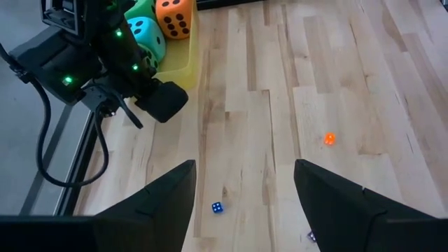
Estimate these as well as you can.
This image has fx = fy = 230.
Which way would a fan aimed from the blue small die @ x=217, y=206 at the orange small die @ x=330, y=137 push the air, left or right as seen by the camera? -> right
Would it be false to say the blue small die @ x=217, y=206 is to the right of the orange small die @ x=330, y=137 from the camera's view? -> yes
